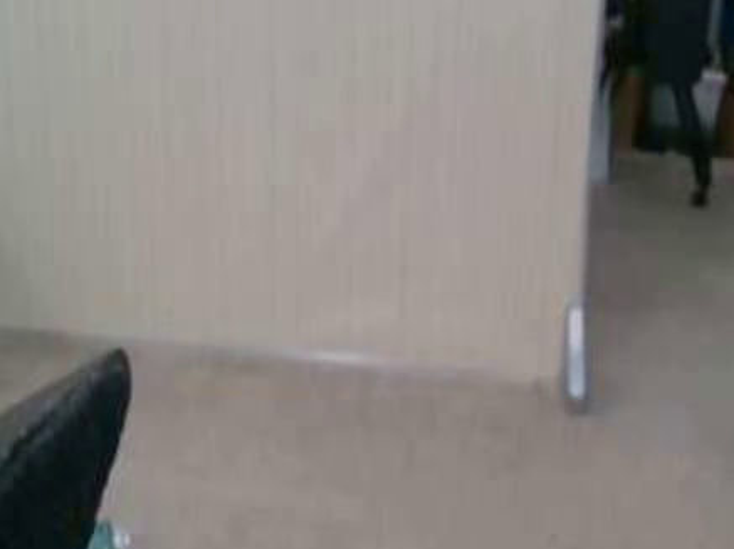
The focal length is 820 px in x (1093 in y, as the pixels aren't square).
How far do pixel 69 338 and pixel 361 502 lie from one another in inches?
31.73

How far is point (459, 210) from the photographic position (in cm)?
153.7

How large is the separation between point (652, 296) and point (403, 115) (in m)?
1.018

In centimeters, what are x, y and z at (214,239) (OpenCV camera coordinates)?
(-29.6, -4.9, 162.3)

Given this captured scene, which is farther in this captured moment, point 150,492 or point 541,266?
point 541,266

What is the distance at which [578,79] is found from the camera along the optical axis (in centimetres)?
144.7

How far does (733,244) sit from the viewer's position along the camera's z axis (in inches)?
112.91

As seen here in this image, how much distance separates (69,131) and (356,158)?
21.93 inches

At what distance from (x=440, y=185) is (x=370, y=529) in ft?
1.938

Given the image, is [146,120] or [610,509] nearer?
[610,509]

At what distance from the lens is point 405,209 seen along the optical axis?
1.550 meters

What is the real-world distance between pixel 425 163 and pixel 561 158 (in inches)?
9.83

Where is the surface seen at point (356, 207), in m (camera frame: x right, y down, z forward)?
(-0.016, -0.093, 1.565)

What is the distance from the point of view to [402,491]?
1199mm

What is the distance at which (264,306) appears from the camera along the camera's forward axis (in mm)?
1643

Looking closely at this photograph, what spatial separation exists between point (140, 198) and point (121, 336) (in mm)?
220

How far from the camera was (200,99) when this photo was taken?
156.1 centimetres

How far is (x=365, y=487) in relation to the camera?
1205 millimetres

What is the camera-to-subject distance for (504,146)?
1494 millimetres

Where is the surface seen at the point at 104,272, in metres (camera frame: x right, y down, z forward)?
(-0.524, 0.001, 1.676)

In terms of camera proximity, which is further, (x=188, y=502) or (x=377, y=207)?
(x=377, y=207)
